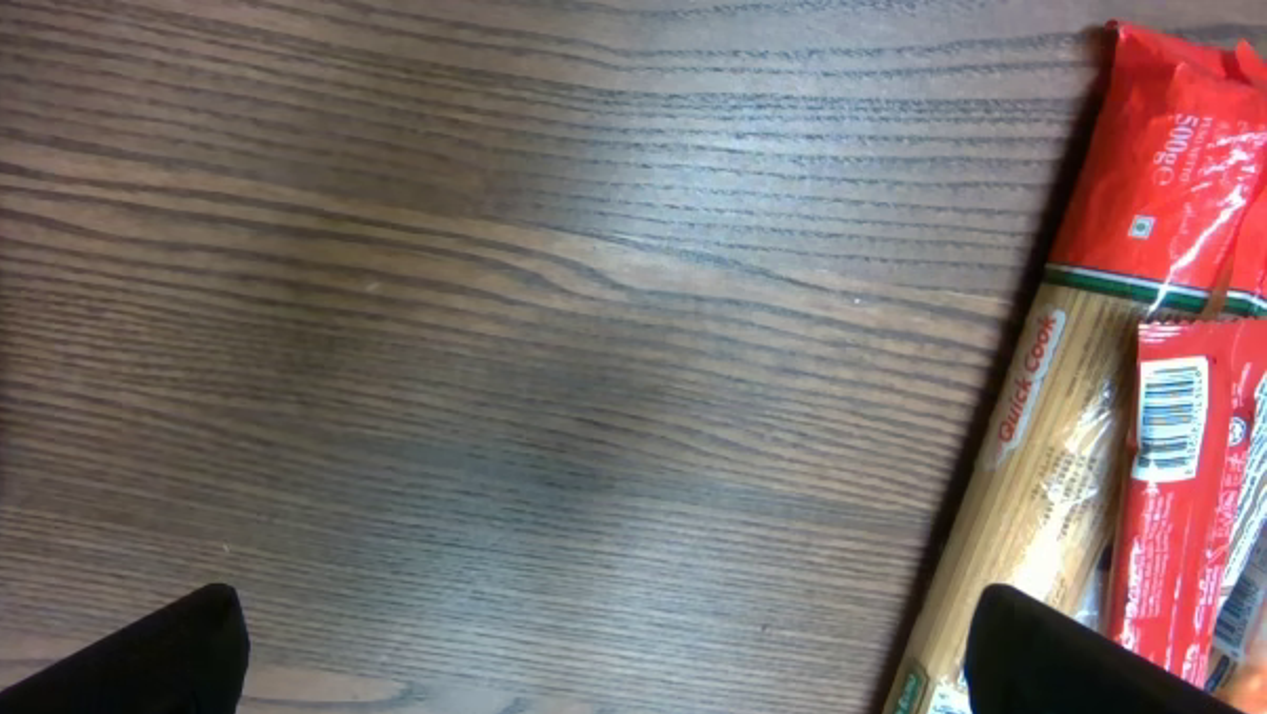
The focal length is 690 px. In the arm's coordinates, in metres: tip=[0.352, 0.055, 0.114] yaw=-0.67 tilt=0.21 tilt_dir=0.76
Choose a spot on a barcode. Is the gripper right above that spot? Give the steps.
Barcode: at (1171, 411)
Spot straight below the gripper: (582, 393)
Offset right in the image ≈ 0.152 m
Offset up in the image ≈ 0.007 m, after correcting for the viewing angle (in raw pixels, the point is below the landing spot)
Image right, in the arm's axes = (cos(yaw), sin(yaw)) = (cos(-0.67), sin(-0.67)) = (0.784, -0.621)
Image up, in the arm's axes = (-sin(yaw), cos(yaw)) = (0.621, 0.784)
Move = offset right × image right + offset up × image up = 0.152 × (0.784, -0.621) + 0.007 × (0.621, 0.784) = (0.124, -0.089) m
New position = tip + move = (0.352, 0.055) + (0.124, -0.089) = (0.476, -0.034) m
Length of the move = √(0.124² + (-0.089)²) = 0.153 m
Lined up (within 0.02 m)? 0.153 ≥ 0.02, so no
